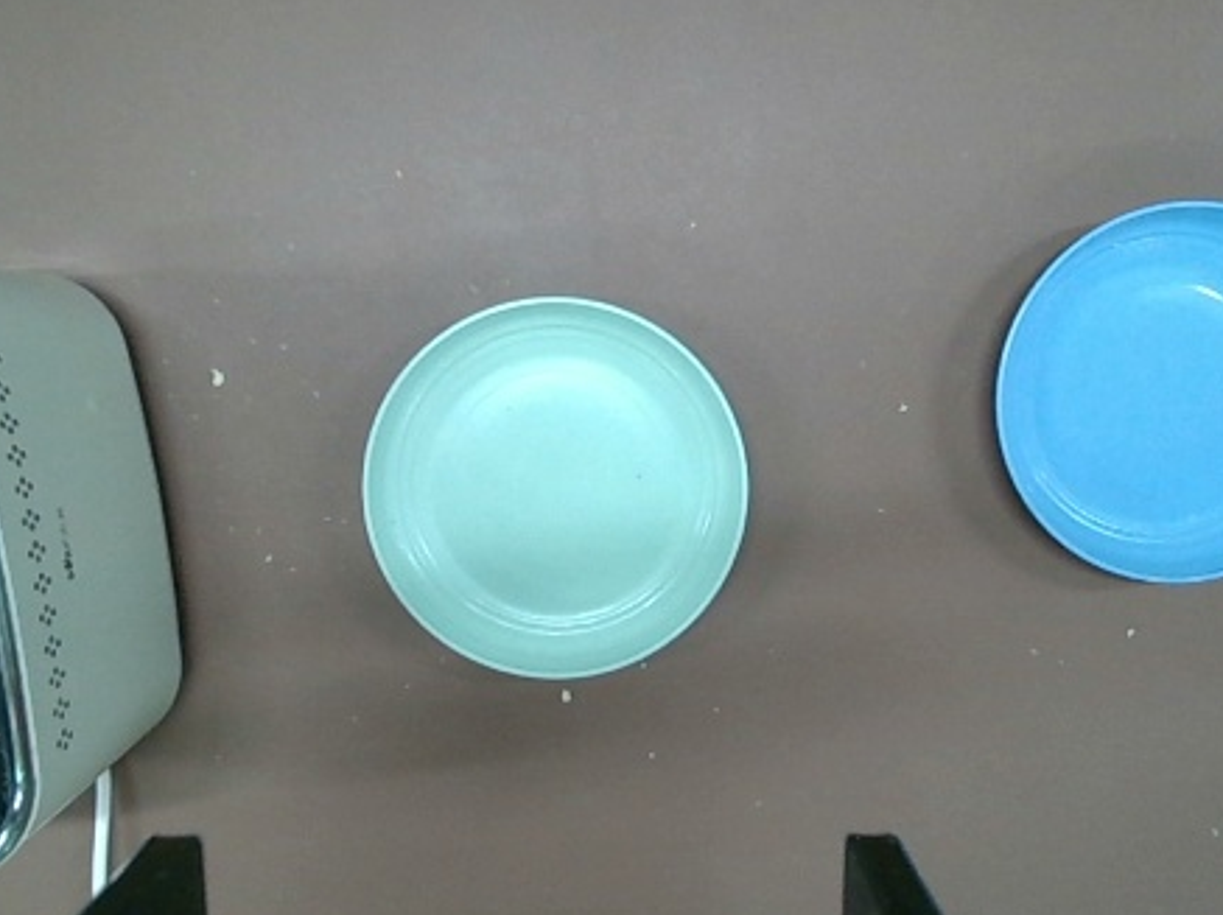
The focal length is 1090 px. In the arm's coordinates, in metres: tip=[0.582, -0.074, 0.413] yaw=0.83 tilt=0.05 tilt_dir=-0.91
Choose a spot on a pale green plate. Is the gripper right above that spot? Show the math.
Pale green plate: at (555, 488)
Going straight down, the gripper lands at: (583, 462)
Error right in the picture ≈ -0.015 m
Error up in the picture ≈ -0.014 m
Picture right, in the arm's axes = (cos(yaw), sin(yaw)) = (cos(0.83), sin(0.83)) = (0.675, 0.738)
Picture up, in the arm's axes = (-sin(yaw), cos(yaw)) = (-0.738, 0.675)
Move = error right · picture right + error up · picture up = -0.015 · (0.675, 0.738) + (-0.014) · (-0.738, 0.675) = (0.000, -0.021) m
Goal = tip + move = (0.582, -0.074) + (0.000, -0.021) = (0.582, -0.095) m
Length of the move = √(0.000² + (-0.021)²) = 0.021 m
Lined up (within 0.02 m)? 0.021 ≥ 0.02, so no
